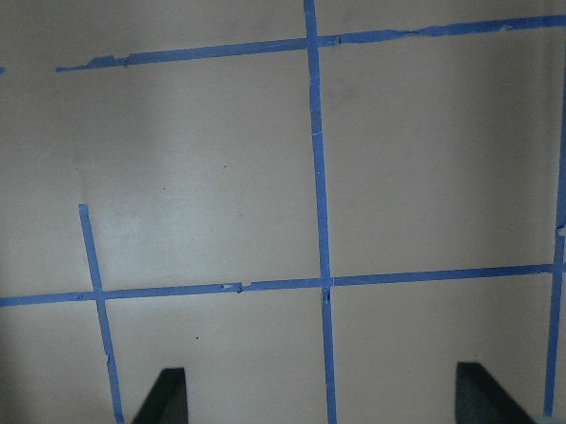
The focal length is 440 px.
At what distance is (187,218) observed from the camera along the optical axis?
45.8 cm

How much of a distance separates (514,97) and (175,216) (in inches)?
13.93

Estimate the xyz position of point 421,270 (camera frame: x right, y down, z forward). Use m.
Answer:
(0.144, 0.061, 0.459)

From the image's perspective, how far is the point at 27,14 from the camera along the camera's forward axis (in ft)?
1.382

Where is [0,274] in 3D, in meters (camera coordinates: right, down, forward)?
(-0.308, 0.069, 0.482)

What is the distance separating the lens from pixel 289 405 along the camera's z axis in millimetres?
502

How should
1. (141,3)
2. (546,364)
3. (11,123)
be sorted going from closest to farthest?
(141,3), (11,123), (546,364)

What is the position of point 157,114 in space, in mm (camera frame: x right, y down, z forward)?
(-123, -96, 436)

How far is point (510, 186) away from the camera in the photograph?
43.5cm

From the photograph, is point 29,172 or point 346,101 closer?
point 346,101

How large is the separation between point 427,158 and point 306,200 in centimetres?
12.6

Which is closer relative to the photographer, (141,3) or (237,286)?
(141,3)

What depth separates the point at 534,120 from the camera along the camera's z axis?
42.0 centimetres

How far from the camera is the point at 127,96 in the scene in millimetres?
434

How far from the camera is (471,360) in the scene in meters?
0.479

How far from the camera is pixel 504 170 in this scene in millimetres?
432

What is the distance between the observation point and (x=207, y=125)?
0.436 meters

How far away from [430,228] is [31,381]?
0.481 metres

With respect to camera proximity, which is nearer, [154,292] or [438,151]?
[438,151]

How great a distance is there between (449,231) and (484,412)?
1.132 feet

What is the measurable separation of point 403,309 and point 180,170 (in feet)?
0.901

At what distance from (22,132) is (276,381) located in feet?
1.231

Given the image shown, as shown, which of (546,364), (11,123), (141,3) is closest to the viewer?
(141,3)
